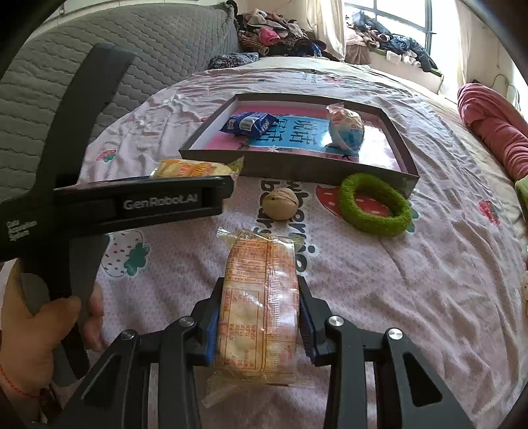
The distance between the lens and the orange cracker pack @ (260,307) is nine centimetres.
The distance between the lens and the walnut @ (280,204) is eighteen centimetres.
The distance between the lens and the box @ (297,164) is twenty-one centimetres.
